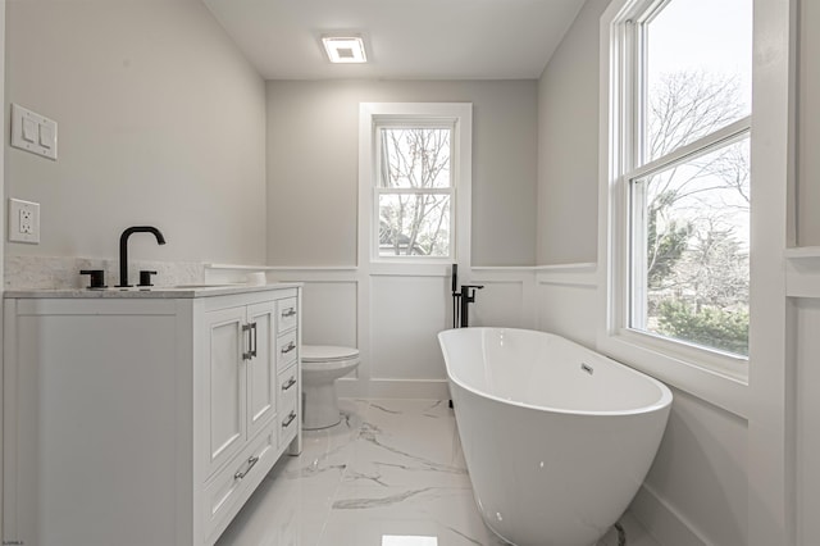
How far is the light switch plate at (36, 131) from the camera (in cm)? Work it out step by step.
Endpoints: (11, 104), (55, 159)
True span ≈ 21.4 cm
Span in the image = √((55 − 11)² + (159 − 104)²) = 70 px
Focal length ≈ 430 px
Depth = focal length × true span / span in the image = 430 × 21.4 / 70 = 131.5 cm
